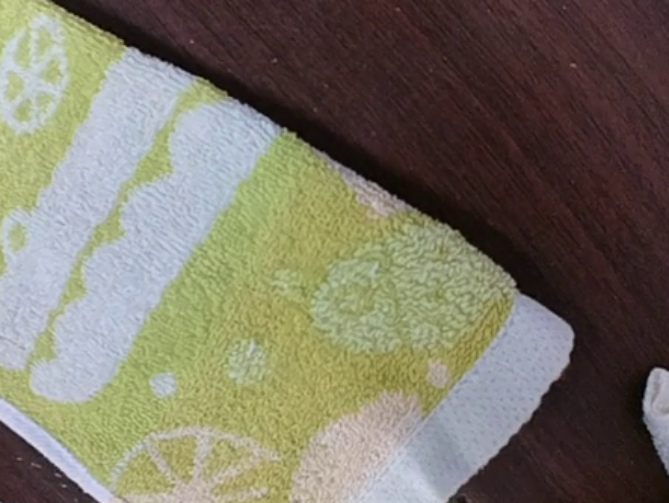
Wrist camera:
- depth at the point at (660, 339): 4.7in
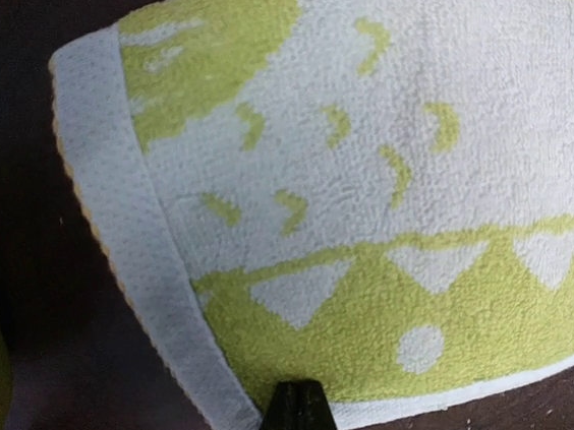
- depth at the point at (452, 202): 2.8in
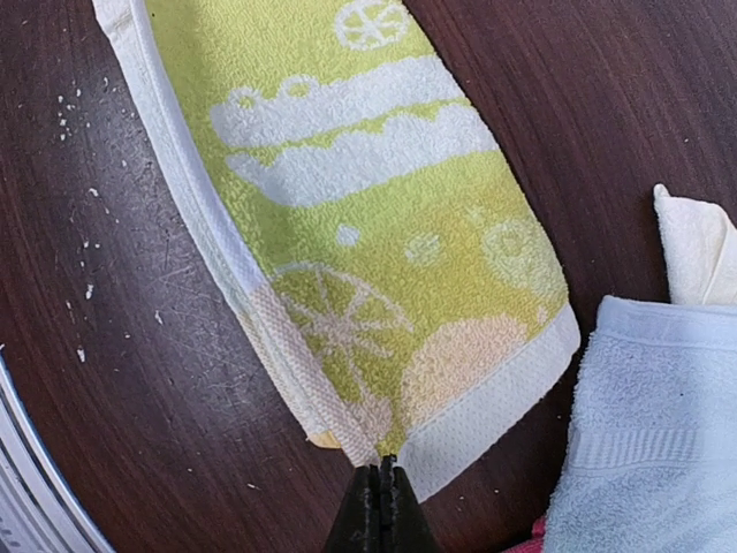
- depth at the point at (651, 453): 5.5in
